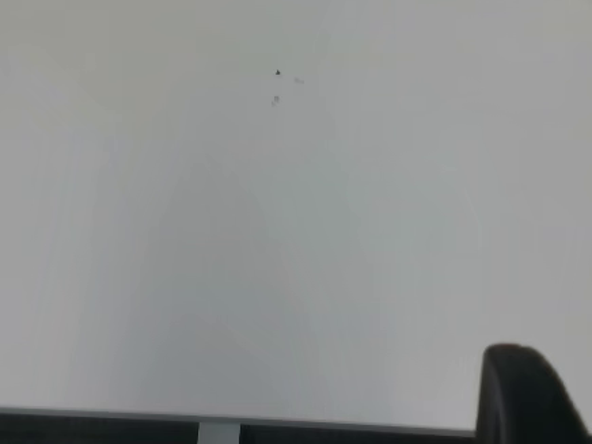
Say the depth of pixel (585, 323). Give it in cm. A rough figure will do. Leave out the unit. 49
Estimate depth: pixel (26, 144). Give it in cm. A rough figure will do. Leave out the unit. 55
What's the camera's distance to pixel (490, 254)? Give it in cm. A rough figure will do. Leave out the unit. 51
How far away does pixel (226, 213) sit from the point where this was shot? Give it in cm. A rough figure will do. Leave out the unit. 52
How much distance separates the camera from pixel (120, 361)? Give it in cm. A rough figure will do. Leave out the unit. 48
